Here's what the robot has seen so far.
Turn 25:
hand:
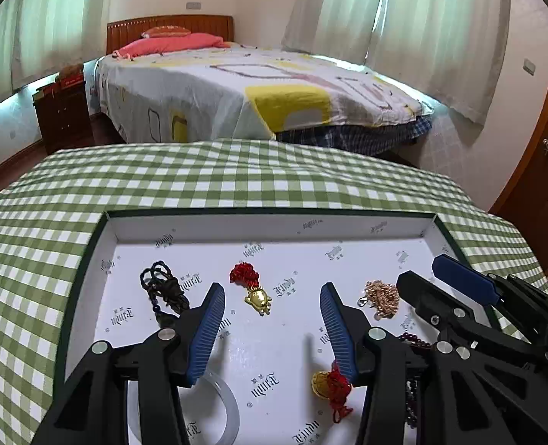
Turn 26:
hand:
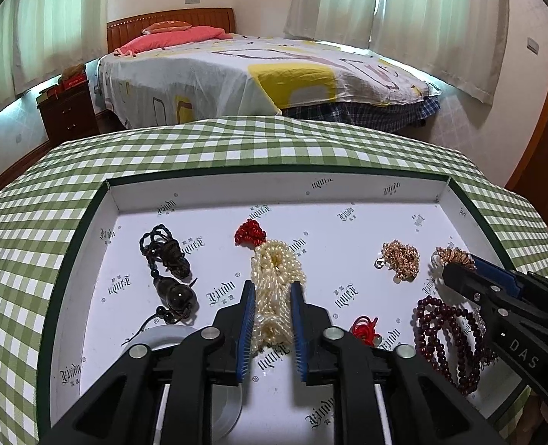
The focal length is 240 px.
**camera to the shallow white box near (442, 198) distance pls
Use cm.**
Roughly 21.3 cm from the viewpoint.

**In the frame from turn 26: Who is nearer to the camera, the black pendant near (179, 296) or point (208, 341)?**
Point (208, 341) is in front.

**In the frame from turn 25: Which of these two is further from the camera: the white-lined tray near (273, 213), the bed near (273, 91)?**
My answer is the bed.

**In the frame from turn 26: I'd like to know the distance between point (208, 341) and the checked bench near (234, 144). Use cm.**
I'd say 23.0 cm.

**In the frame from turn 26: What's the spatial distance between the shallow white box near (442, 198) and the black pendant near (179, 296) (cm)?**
Best guess: 26.6 cm.

